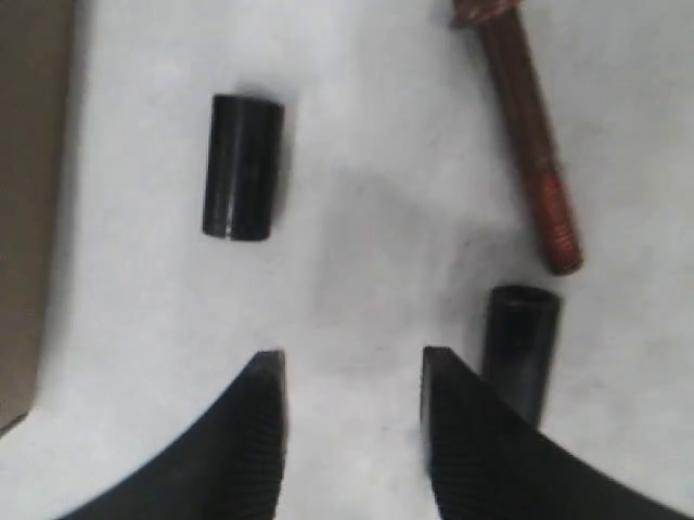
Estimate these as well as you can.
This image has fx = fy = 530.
State how much farther from the camera the spot at pixel 56,275 is than the spot at pixel 502,37. [millimetres]
21 mm
I'd like the distance from the camera to the spot at pixel 529,145.
[A] 145 mm [B] 84 mm [C] 49 mm [D] 249 mm
[A] 145 mm
From the viewpoint of this shot, is the spot at pixel 460,133 under 80 mm away?
[A] Yes [B] No
[B] No
Could you work out the distance between the spot at pixel 529,145 and the short black cylindrical sleeve seen at 521,341?
[A] 38 mm [B] 53 mm
[B] 53 mm
